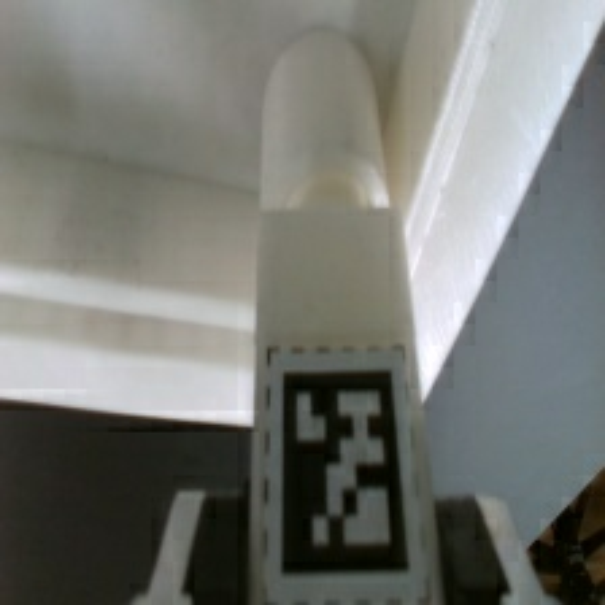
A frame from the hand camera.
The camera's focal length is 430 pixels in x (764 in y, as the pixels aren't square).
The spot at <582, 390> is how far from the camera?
I'd estimate 20.5 centimeters.
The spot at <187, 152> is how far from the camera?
I'd estimate 13.2 centimeters.
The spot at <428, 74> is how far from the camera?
I'd estimate 10.2 centimeters.
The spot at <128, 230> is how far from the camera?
I'd estimate 12.5 centimeters.
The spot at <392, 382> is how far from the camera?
I'd estimate 7.2 centimeters.
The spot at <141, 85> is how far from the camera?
I'd estimate 12.0 centimeters.
